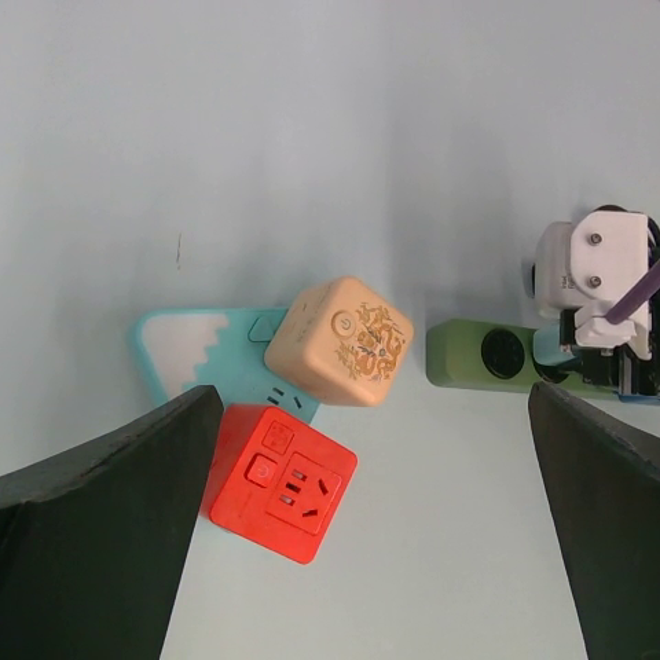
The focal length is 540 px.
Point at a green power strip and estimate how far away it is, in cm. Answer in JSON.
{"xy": [470, 354], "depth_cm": 38.5}
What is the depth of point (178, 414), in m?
0.119
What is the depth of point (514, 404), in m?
0.421
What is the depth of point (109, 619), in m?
0.089
